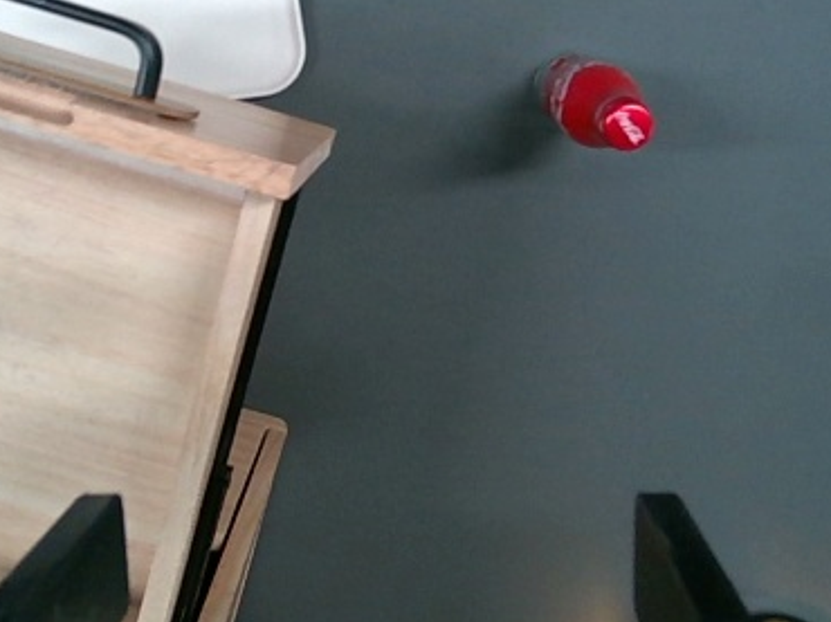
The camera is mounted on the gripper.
What's the end-effector-frame vertical offset between the gripper's line and the red bottle? Answer: up: 7.4 cm
What's the horizontal offset of the red bottle from the tool tip in this view? Answer: right: 10.3 cm
How far away does the red bottle sit from the point where this was shot? Answer: 49.9 cm
